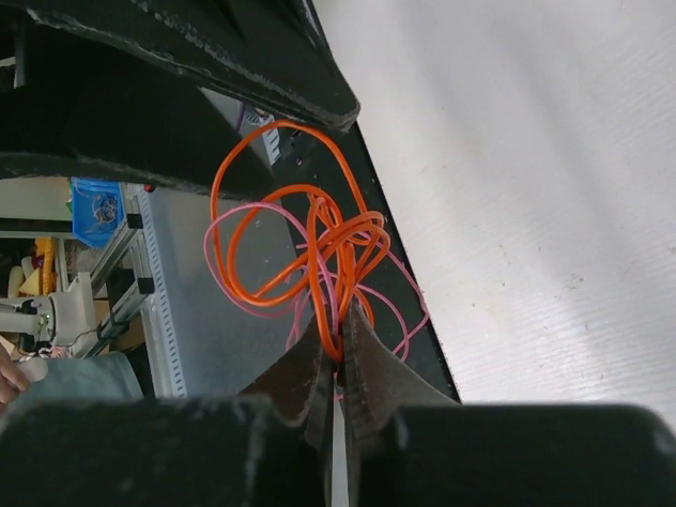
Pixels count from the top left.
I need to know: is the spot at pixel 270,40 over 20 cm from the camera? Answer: no
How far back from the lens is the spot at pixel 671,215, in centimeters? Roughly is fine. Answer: approximately 26 cm
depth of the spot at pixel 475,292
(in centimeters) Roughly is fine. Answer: approximately 35 cm
